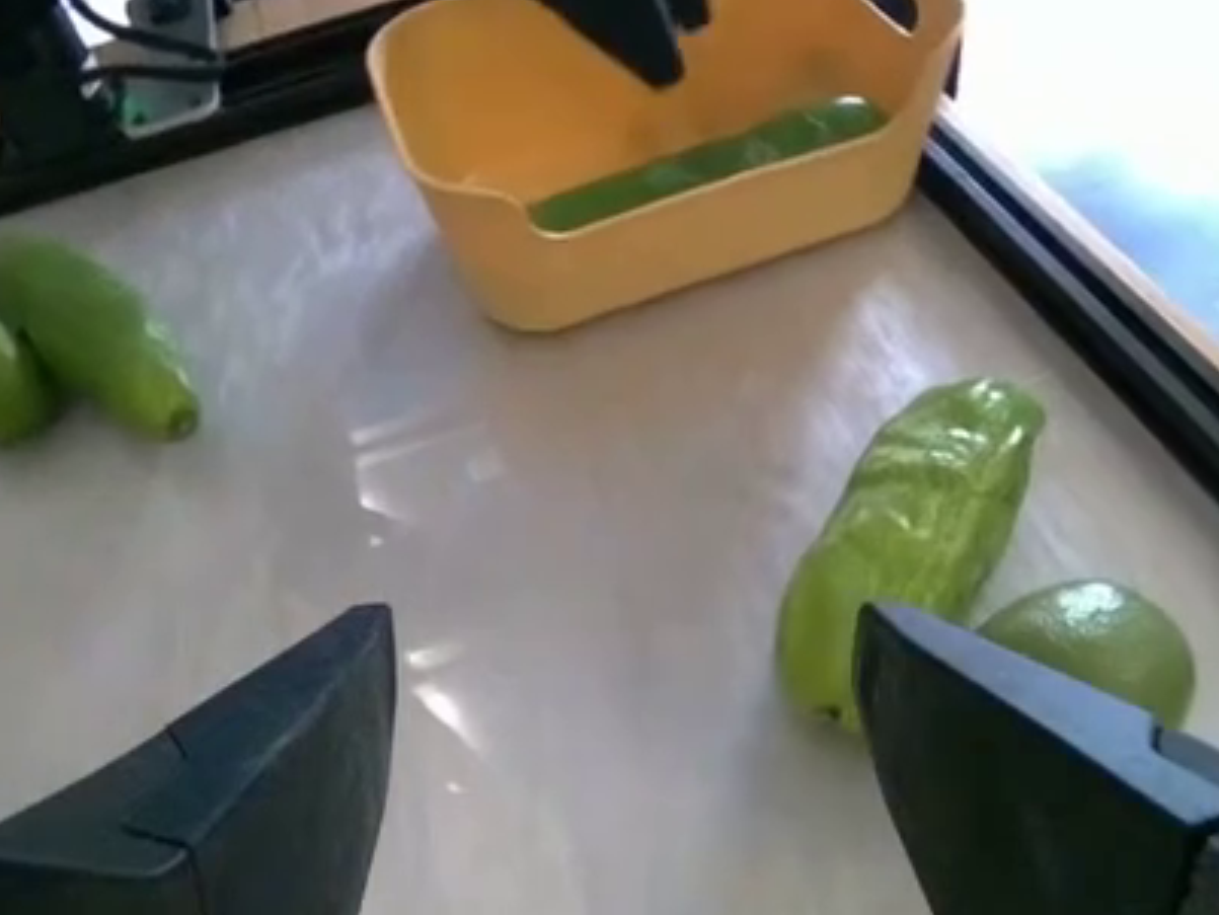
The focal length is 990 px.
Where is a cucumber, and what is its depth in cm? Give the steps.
Pixel: (913, 536)
Opposite edges: (836, 505), (977, 588)
Apparent size = sqrt((977 - 836)^2 + (588 - 505)^2) = 164 px
Real size ≈ 4.2 cm
Distance = focal length * real size / apparent size = 990 * 4.2 / 164 = 25.4 cm
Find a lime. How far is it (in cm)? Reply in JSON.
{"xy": [1089, 627], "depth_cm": 22.9}
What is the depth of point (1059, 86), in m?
1.769
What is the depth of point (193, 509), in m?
0.359
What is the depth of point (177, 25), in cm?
56.7
